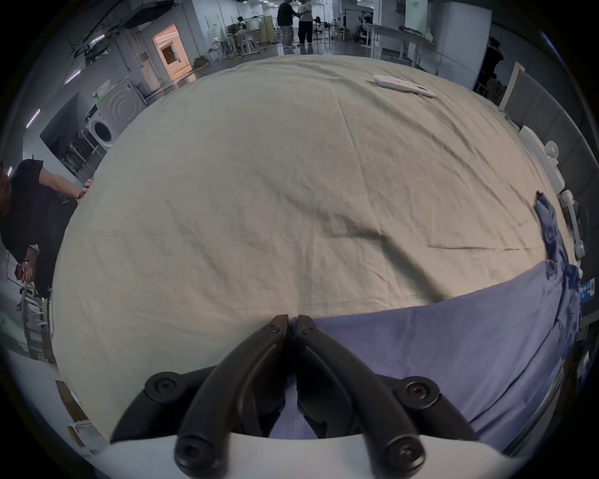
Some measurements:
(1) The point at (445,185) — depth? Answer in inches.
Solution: 5.4 inches
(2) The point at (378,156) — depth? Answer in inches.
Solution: 6.1 inches
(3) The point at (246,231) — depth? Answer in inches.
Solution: 5.3 inches
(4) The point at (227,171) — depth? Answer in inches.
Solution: 6.5 inches
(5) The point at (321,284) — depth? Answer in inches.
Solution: 4.5 inches
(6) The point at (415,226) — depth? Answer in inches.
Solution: 4.8 inches
